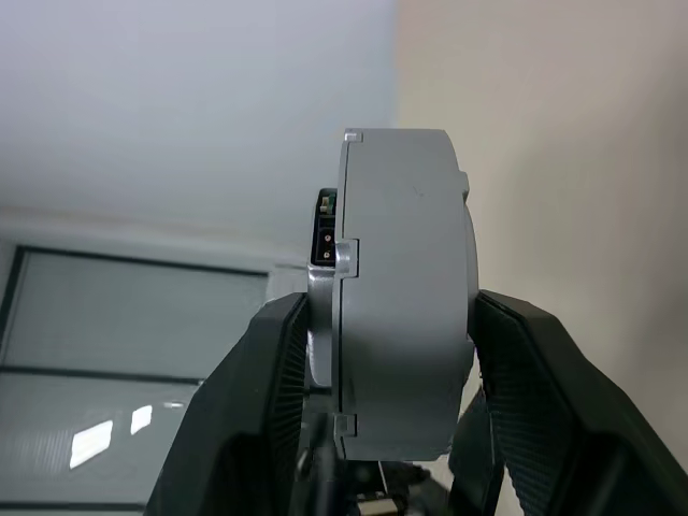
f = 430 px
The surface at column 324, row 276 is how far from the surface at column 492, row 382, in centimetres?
4.2 centimetres
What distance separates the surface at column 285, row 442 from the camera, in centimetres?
6.9 centimetres
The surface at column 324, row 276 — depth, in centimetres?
9.7 centimetres
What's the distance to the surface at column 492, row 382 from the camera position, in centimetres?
8.6 centimetres
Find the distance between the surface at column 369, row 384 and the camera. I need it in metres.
0.090 metres
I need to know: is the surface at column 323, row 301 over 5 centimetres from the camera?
yes
